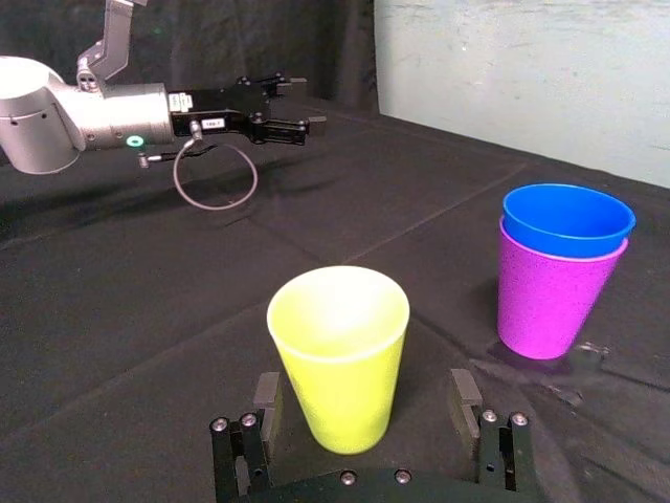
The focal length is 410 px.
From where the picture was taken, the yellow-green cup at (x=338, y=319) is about 22 cm away.
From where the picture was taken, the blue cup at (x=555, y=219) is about 26 cm away.
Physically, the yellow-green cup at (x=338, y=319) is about 9 cm in length.
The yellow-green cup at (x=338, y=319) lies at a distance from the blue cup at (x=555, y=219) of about 15 cm.
